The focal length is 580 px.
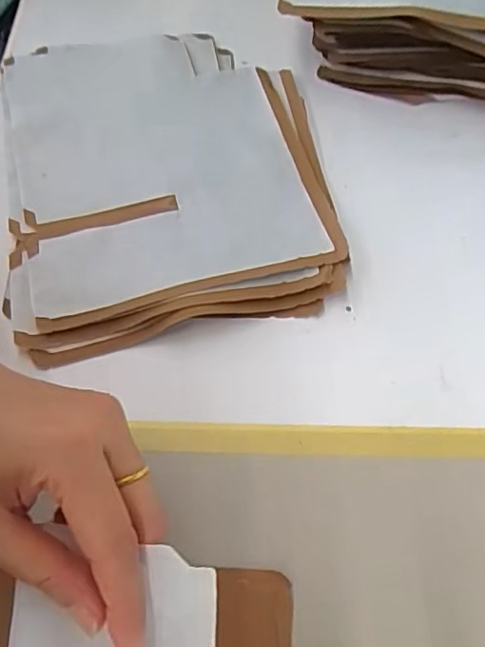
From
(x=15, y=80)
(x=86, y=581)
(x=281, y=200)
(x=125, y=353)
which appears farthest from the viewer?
(x=15, y=80)

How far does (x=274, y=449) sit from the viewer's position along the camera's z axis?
30.7 centimetres

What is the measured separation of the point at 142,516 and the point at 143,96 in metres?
0.31

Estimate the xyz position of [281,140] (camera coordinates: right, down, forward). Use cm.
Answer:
(2.8, -12.8, 39.9)

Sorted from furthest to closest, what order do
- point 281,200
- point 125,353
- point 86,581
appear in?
point 281,200 → point 125,353 → point 86,581

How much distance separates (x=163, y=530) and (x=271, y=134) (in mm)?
281

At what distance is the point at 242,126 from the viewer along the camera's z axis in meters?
0.40

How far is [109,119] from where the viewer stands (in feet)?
1.34

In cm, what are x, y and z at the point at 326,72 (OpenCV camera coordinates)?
(6.4, -19.1, 43.4)

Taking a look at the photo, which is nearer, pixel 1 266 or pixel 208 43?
pixel 1 266

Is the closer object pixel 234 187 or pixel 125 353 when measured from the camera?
pixel 125 353

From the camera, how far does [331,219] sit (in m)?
0.37

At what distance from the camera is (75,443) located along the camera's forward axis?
0.672 ft

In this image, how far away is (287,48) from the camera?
2.127 feet

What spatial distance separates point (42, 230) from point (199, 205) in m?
0.10

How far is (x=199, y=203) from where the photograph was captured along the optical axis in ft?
1.27

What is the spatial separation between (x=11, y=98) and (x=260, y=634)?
383 mm

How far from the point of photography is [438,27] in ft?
1.24

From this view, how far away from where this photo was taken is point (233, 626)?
27.2cm

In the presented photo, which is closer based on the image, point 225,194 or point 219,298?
point 219,298

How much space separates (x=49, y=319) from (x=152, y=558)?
0.16 m

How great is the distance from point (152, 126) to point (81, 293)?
0.14 meters

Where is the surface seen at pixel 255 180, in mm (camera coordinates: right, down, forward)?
(9, -98, 391)
